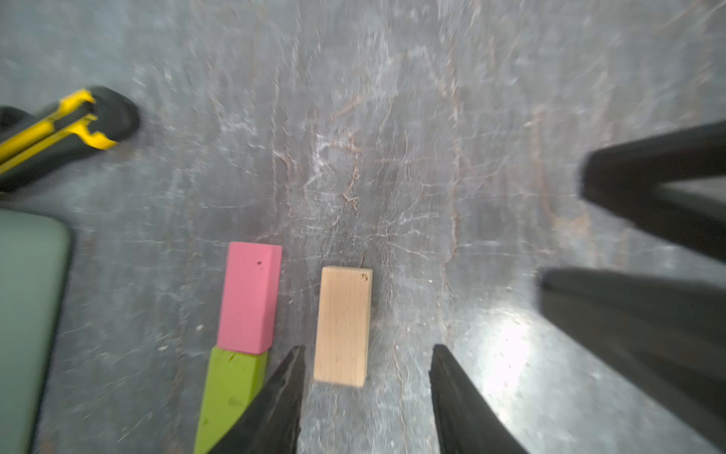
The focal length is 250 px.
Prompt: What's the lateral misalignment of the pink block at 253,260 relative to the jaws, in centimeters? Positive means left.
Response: 6.8

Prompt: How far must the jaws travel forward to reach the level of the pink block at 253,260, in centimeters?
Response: 6.4

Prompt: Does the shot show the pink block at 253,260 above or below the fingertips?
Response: above

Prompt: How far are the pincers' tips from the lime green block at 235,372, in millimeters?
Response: 99

